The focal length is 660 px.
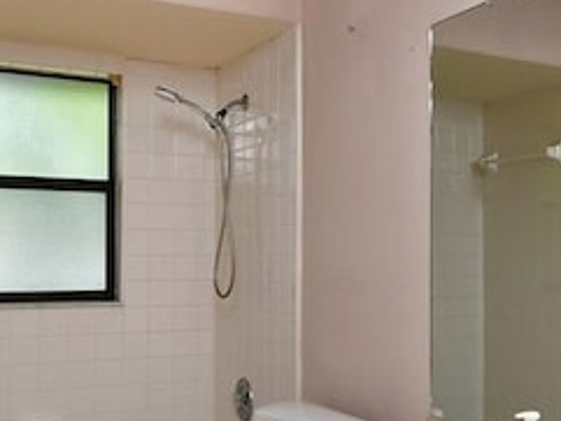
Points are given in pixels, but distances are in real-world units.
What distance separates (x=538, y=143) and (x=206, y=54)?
1.54 metres

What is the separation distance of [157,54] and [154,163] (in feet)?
1.59

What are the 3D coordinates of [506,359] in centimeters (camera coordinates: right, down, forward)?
(56, 39, 181)

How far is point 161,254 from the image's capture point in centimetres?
294

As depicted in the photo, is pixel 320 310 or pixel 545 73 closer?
pixel 545 73

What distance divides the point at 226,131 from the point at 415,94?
1.17 meters

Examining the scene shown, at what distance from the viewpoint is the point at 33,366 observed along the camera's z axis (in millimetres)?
2611

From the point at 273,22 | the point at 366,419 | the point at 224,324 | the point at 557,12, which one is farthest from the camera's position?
the point at 224,324

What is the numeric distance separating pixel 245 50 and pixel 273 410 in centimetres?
151

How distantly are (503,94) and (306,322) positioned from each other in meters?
1.04

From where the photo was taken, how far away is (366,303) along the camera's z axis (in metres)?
2.17

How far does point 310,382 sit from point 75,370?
3.38 feet

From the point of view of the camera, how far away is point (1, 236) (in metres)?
2.66

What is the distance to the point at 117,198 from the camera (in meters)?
2.88

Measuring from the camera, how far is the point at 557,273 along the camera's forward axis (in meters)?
1.74

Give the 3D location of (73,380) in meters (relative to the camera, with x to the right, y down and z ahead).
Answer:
(-0.89, 0.73, 2.70)

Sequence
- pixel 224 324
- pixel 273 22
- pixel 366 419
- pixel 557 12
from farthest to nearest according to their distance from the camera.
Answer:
1. pixel 224 324
2. pixel 273 22
3. pixel 366 419
4. pixel 557 12

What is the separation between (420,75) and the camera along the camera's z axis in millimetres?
2005

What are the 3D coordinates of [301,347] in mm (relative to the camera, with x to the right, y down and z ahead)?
(60, 502, 2435)

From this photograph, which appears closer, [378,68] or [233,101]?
[378,68]

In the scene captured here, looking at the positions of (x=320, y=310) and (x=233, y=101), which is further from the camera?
(x=233, y=101)

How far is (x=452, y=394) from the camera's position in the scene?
1.87 m

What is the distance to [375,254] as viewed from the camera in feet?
7.01
